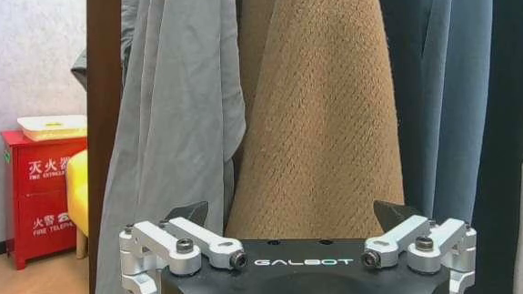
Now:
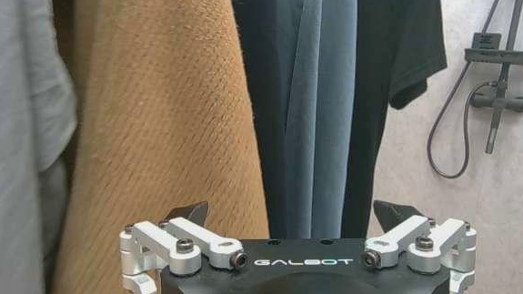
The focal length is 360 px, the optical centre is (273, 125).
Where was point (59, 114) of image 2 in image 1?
[237, 116]
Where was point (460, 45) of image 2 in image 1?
out of view
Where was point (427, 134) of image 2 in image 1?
out of view
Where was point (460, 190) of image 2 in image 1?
out of view
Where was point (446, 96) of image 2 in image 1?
out of view
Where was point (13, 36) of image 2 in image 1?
[215, 52]
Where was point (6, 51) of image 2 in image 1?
[211, 64]
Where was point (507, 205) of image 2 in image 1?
out of view
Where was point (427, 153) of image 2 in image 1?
out of view
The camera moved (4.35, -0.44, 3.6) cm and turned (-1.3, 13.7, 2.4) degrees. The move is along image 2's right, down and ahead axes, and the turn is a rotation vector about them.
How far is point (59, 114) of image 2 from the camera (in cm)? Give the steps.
Match in image 1: (237, 116)
Lens distortion: small
With the camera's turn undone = (237, 116) rotated by (1.3, -13.7, -2.4) degrees = (146, 111)
Parallax in x = 146 - 59 = 87 px
Pixels from centre = 146 - 273 = -127 px
Depth = (focal length * move right - pixels from centre * move ahead) / parallax = (360 * 4.35 - (-127) * 3.6) / 87 = (1566 - (-457.2)) / 87 = 2023.2 / 87 = 23.3 cm
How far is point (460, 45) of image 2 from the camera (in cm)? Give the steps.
Match in image 1: out of view, so can't triangulate
Depth ~ 140.5 cm
